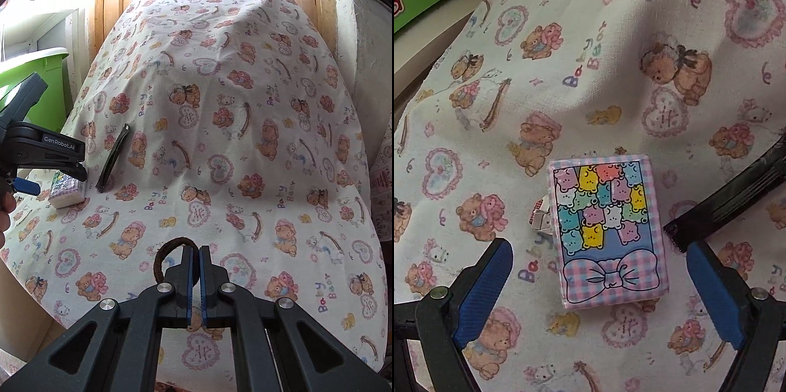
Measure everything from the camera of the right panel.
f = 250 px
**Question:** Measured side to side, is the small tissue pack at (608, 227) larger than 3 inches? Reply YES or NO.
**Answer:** NO

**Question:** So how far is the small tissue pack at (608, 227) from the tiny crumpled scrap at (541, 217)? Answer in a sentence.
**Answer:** The actual distance between the small tissue pack at (608, 227) and the tiny crumpled scrap at (541, 217) is close to 1.9 inches.

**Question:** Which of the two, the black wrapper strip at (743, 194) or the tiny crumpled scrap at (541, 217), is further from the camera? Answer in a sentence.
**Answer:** Between the black wrapper strip at (743, 194) and the tiny crumpled scrap at (541, 217), the one lying at greater depth is the tiny crumpled scrap.

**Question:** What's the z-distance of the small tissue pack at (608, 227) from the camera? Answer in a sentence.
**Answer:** Measured from the camera, the small tissue pack at (608, 227) is 4.5 inches away.

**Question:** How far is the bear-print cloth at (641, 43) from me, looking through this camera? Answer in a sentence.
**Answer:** Relative to the camera, the bear-print cloth at (641, 43) sits at a depth of 4.2 inches.

